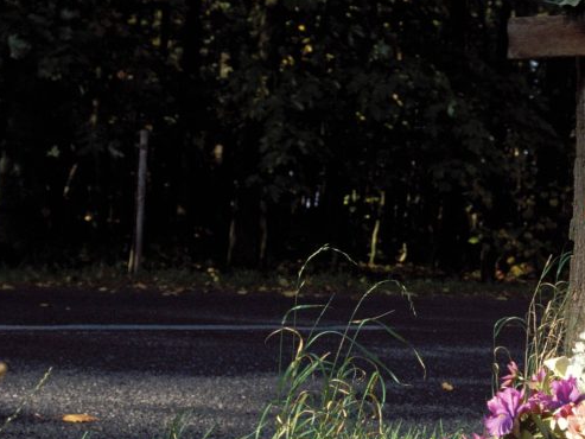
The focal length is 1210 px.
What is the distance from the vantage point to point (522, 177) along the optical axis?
13906 millimetres

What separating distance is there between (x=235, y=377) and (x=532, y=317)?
2543 mm

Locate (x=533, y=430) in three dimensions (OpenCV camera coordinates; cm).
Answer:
(55, 48, 273)

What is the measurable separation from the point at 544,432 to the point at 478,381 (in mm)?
3783

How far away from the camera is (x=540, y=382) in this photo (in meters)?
3.01

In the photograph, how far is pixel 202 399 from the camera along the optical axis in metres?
5.48

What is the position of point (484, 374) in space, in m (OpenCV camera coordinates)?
(1.07, 0.86, 6.67)

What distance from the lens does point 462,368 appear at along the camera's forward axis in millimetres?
6895

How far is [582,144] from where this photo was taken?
3067 millimetres

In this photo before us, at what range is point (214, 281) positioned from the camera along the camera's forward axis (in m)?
12.0

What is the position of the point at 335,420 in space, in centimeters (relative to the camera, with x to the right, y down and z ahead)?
(13, 59, 356)

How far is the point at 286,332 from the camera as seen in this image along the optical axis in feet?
25.9

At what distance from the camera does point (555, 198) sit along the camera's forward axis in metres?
15.4

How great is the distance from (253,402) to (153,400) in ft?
1.42

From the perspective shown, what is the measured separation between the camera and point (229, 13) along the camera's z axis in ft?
43.3
